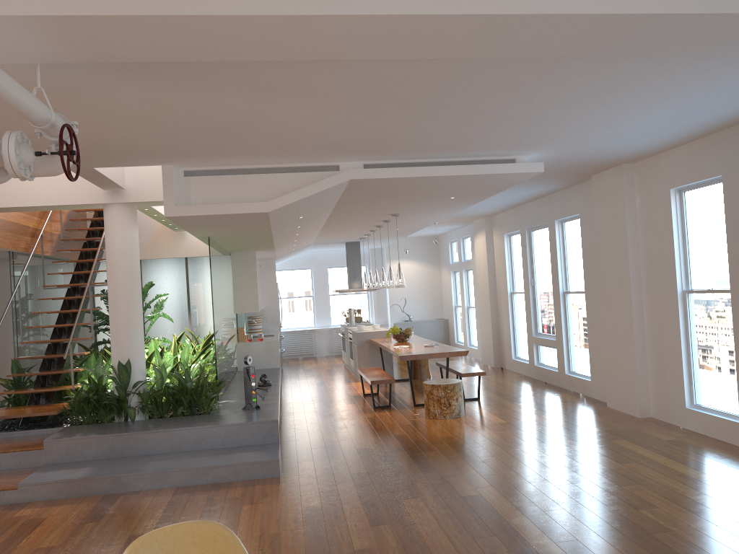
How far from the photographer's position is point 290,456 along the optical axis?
239 inches

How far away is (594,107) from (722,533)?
9.22ft

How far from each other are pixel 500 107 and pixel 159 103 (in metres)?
2.18

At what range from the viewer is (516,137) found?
5232mm

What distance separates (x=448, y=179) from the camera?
236 inches

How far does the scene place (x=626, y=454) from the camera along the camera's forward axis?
546cm

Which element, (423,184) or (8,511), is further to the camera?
(423,184)

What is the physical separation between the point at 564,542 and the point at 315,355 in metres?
12.0

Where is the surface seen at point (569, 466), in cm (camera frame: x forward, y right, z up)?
(521, 163, -154)

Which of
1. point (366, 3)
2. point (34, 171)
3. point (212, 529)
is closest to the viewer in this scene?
point (212, 529)

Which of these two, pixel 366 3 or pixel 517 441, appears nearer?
pixel 366 3

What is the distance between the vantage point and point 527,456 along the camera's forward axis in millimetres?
5565

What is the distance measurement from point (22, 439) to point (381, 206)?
4505mm

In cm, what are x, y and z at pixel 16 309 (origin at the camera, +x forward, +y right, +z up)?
(785, -432, -39)

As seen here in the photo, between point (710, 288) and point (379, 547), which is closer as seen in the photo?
point (379, 547)

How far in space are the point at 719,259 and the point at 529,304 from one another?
431 centimetres

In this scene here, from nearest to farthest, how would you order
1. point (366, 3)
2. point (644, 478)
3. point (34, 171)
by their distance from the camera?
point (366, 3)
point (34, 171)
point (644, 478)

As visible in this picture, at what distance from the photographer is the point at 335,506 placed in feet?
15.1

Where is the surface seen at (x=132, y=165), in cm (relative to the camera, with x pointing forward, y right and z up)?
(539, -200, 94)

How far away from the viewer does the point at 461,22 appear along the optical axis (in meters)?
2.66

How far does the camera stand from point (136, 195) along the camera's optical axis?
650cm

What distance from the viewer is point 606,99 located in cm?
428

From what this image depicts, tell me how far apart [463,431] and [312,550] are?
3112 millimetres
